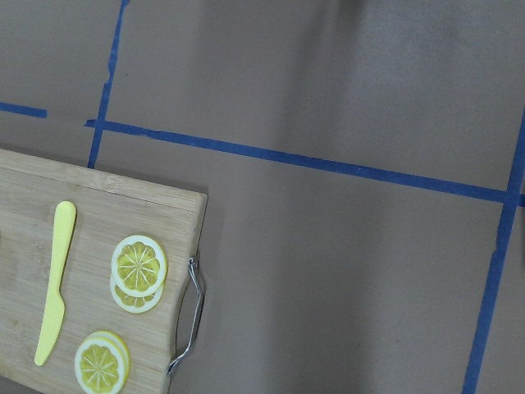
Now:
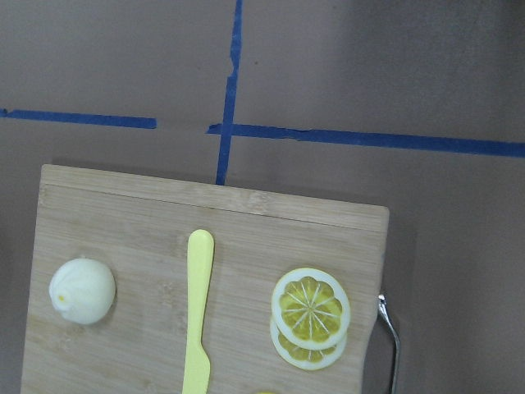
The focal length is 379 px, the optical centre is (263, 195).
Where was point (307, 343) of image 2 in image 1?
[133, 292]
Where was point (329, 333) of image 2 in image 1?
[149, 285]
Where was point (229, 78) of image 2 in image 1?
[105, 84]
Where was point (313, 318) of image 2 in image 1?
[139, 273]
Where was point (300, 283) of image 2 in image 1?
[133, 246]
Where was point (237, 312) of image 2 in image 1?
[88, 267]
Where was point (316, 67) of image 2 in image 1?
[168, 83]
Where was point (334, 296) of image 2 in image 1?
[155, 257]
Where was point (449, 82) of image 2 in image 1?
[256, 105]
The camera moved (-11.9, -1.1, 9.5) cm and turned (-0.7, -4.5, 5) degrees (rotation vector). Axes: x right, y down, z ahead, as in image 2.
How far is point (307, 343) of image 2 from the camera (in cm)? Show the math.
In image 1: (133, 292)
Lens distortion: small
Corrected for the turn = (133, 292) rotated by (0.7, 4.5, -5) degrees = (174, 294)
Disparity in x = 174 - 307 = -133 px
Pixels from centre = 174 - 263 = -89 px
Depth = (focal length * move right - pixels from centre * move ahead) / disparity = (379 * (-11.9) - (-89) * 9.5) / (-133) = (-4510.1 - (-845.5)) / (-133) = -3664.6 / (-133) = 27.6 cm
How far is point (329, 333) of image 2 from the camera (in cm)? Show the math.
In image 1: (149, 285)
Lens distortion: small
Corrected for the turn = (149, 285) rotated by (0.7, 4.5, -5) degrees = (189, 287)
Disparity in x = 189 - 329 = -140 px
Pixels from centre = 189 - 263 = -74 px
Depth = (focal length * move right - pixels from centre * move ahead) / disparity = (379 * (-11.9) - (-74) * 9.5) / (-140) = (-4510.1 - (-703)) / (-140) = -3807.1 / (-140) = 27.2 cm
